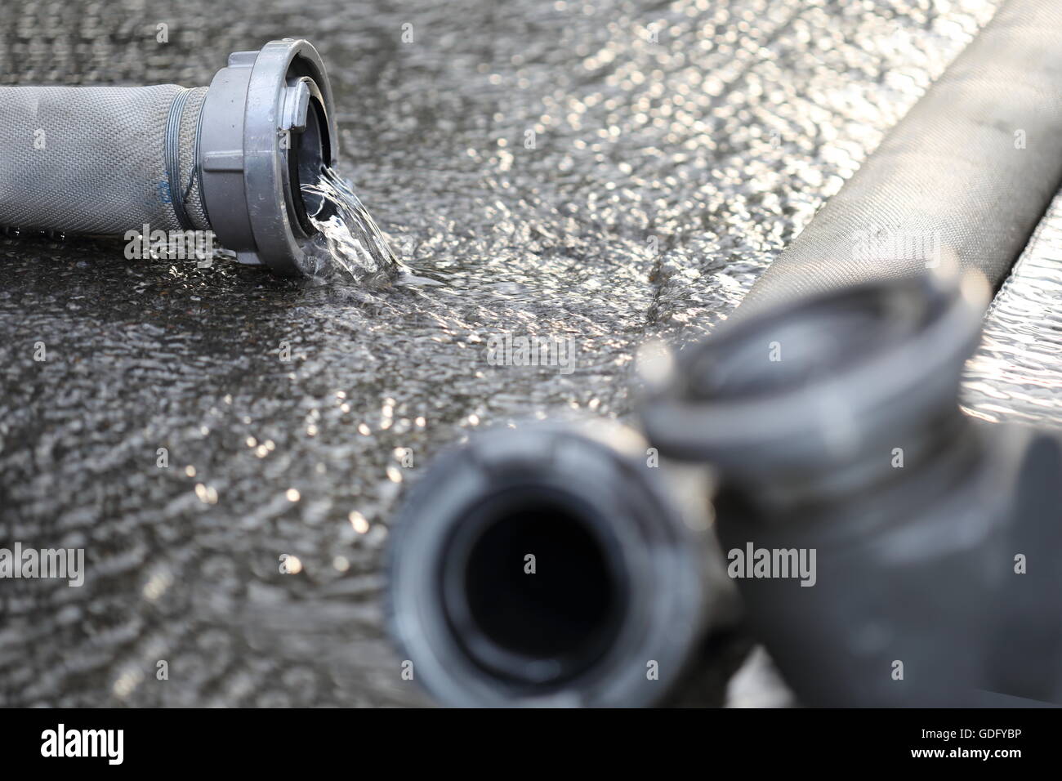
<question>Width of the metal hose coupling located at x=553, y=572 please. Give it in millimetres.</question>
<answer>approx. 98 mm</answer>
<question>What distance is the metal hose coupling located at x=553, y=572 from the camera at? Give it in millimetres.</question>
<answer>approx. 488 mm</answer>
